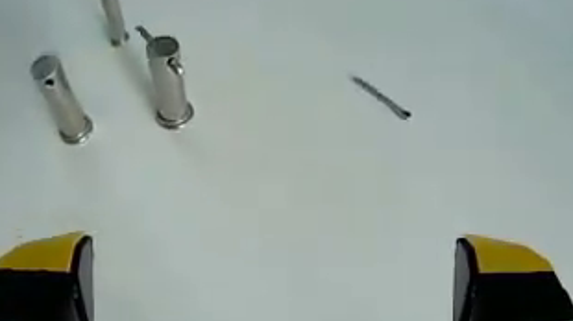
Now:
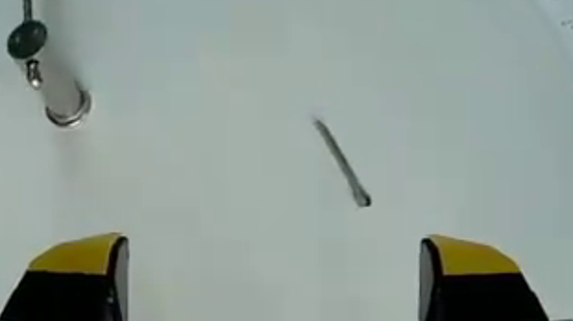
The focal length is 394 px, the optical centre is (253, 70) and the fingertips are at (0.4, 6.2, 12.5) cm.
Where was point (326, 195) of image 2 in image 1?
[380, 119]
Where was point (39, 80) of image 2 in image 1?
[175, 75]
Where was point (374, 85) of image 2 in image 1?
[380, 49]
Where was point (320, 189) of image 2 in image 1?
[374, 116]
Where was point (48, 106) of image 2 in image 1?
[163, 113]
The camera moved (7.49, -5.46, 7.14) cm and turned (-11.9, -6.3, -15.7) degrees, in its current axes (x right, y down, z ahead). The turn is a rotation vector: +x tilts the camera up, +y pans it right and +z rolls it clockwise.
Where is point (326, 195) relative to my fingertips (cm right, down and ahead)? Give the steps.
Match in image 1: (380, 119)
Lens distortion: small
Corrected for the turn = (380, 119) rotated by (11.9, 6.3, 15.7) degrees = (420, 78)
Disparity in y = 78 - 195 = -117 px
Pixels from centre = 78 - 70 = 8 px
Depth = (focal length * move down - pixels from centre * move ahead) / disparity = (394 * (-5.46) - 8 * 7.14) / (-117) = (-2151.24 - 57.12) / (-117) = -2208.36 / (-117) = 18.9 cm
Right of the camera: about 3.6 cm
Down from the camera: about 6.3 cm
Offset = (right, down, depth) - fingertips = (3.6, 6.3, 18.9) - (0.4, 6.2, 12.5) = (3.2, 0.1, 6.4) cm
Would the fingertips close on that exact spot? no
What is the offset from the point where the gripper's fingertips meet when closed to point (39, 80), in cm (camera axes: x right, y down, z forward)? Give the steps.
Match in image 1: (175, 75)
Lens distortion: too large to triangulate
Depth: about 14.0 cm
Right of the camera: about -8.5 cm
Down from the camera: about 0.4 cm
Offset = (right, down, depth) - fingertips = (-8.5, 0.4, 14.0) - (0.4, 6.2, 12.5) = (-8.9, -5.8, 1.5) cm
Would the fingertips close on that exact spot? no
